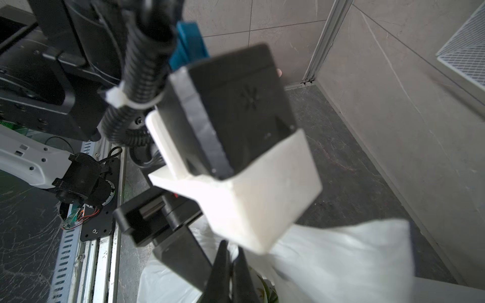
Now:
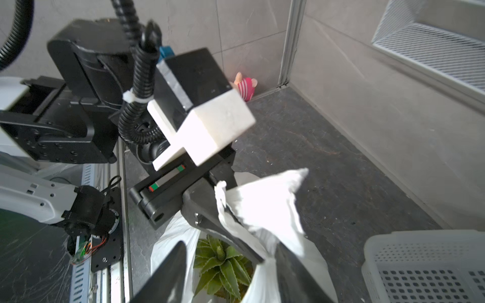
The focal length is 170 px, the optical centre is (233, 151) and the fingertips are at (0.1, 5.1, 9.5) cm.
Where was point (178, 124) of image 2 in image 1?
[195, 170]
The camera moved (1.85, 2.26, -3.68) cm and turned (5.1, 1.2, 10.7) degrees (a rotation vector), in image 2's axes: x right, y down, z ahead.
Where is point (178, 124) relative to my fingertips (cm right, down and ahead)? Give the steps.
Match in image 1: (195, 170)
Lens distortion: small
Corrected for the turn = (195, 170) rotated by (-5.1, -1.2, -10.7) degrees = (196, 193)
Disparity in y = 193 - 124 = 69 px
Pixels from centre = 193 - 151 = 42 px
Depth = (focal length * move down - pixels from centre * move ahead) / disparity = (170 * 2.26 - 42 * (-3.68)) / 69 = (384.2 - (-154.56)) / 69 = 538.76 / 69 = 7.8 cm
Right of the camera = (x - centre x) * depth / focal length = (178 - 233) * 7.8 / 170 = -2.5 cm
Down from the camera = (y - centre y) * depth / focal length = (124 - 151) * 7.8 / 170 = -1.2 cm
Offset = (right, down, depth) - fingertips = (-2.5, -1.2, 7.8) - (0.1, 5.1, 9.5) = (-2.6, -6.3, -1.7) cm
Between the fingers? no
